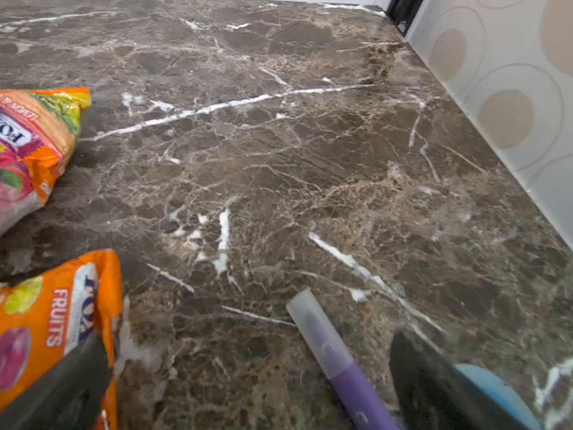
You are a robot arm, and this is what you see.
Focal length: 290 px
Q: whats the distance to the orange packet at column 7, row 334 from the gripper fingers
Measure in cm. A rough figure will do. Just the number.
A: 8
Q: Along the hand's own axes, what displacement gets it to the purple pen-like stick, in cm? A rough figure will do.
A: 5 to the right, 5 down, 1 forward
